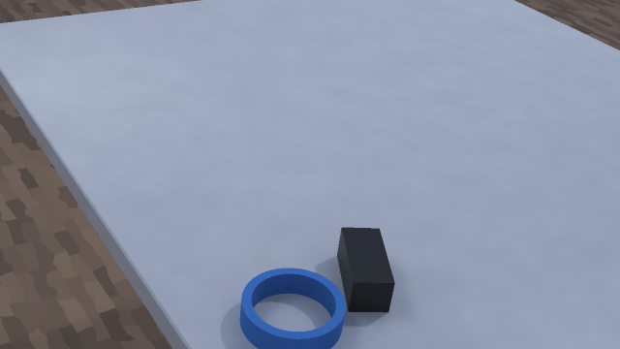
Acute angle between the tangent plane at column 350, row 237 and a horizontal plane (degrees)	0
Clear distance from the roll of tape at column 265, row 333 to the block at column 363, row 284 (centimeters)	0.9
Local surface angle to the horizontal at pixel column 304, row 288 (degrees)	90
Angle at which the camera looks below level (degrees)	32
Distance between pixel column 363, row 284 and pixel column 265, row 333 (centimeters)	10.5
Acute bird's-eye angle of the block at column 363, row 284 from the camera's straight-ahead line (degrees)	9
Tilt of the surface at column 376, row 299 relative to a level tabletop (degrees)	90
